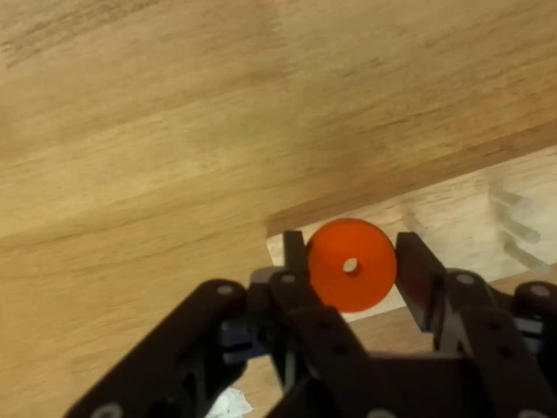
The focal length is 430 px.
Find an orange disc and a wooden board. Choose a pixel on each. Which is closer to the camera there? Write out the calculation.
Orange disc: pixel (352, 260), depth ≈ 16.5 cm
Wooden board: pixel (449, 205), depth ≈ 19.7 cm
Compare the depths: 16.5 < 19.7
Answer: orange disc
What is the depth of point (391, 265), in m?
0.162
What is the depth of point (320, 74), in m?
0.200
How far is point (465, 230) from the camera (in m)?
0.199
